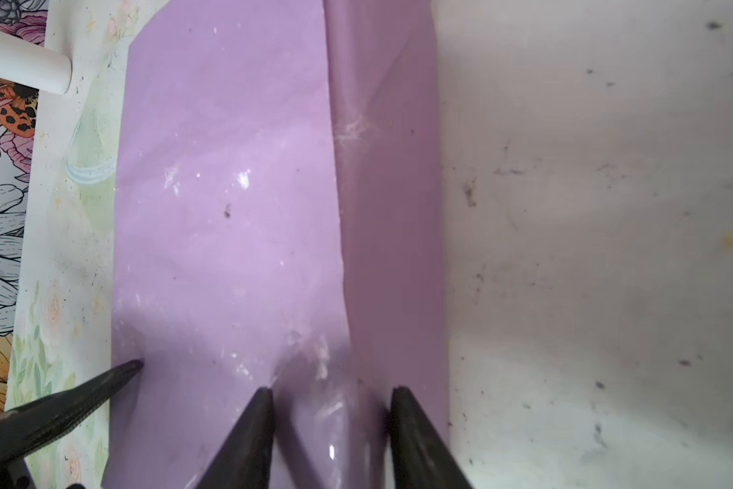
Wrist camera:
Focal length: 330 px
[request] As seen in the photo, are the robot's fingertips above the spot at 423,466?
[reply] Yes.
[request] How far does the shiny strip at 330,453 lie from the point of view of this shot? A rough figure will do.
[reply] Around 3 in.
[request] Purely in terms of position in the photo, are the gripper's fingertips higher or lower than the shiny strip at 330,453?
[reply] Higher.
